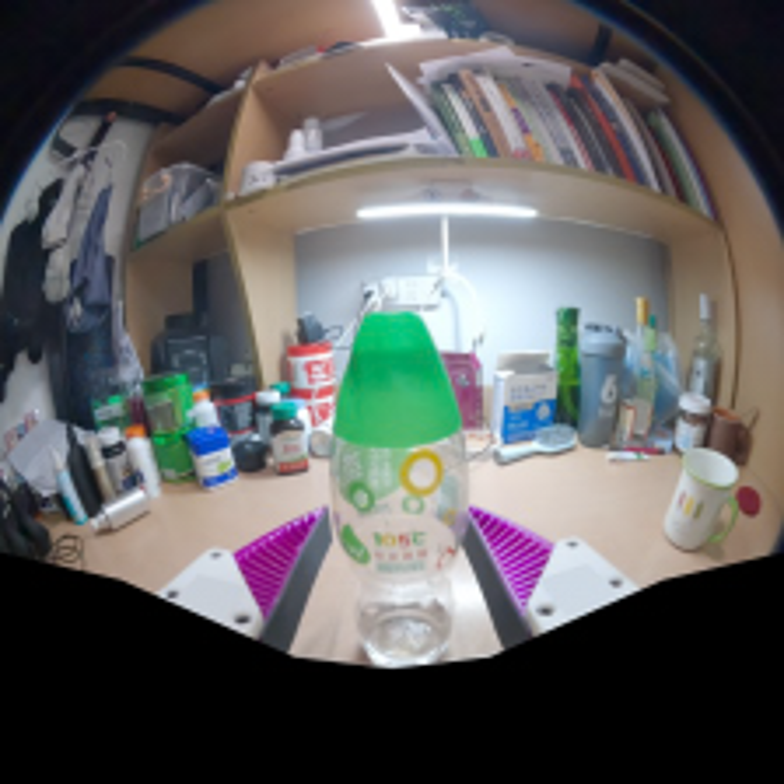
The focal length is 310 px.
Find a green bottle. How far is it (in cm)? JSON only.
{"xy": [397, 470], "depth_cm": 10.6}
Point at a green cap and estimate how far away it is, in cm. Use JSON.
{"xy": [397, 390], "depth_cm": 10.9}
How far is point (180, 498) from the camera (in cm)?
35.7
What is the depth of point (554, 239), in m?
0.643
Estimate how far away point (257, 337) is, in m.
0.543
